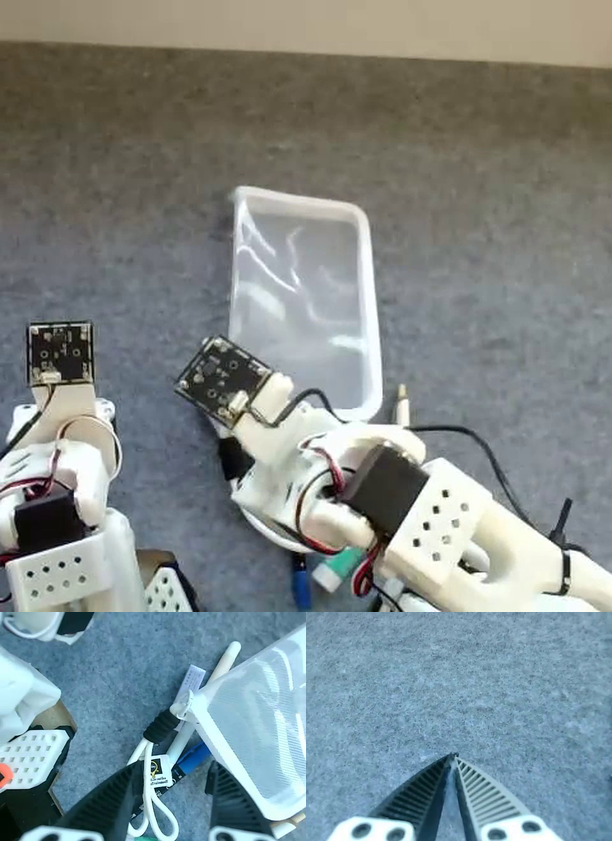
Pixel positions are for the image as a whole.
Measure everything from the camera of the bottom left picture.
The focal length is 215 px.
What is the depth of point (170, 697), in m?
0.206
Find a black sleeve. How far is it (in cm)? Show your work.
Location: (161, 728)
Edge pixels: (149, 740), (172, 714)
Apparent span = √((172 - 149)² + (740 - 714)²) = 35 px
True span ≈ 3.0 cm
Distance from the camera = focal length · true span / apparent span = 215 · 3.0 / 35 = 18.4 cm
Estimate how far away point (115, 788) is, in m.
0.103
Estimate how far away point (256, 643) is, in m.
0.209
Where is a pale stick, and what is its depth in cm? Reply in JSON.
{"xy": [225, 660], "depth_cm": 20.1}
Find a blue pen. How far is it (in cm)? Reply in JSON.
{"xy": [193, 755], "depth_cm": 19.5}
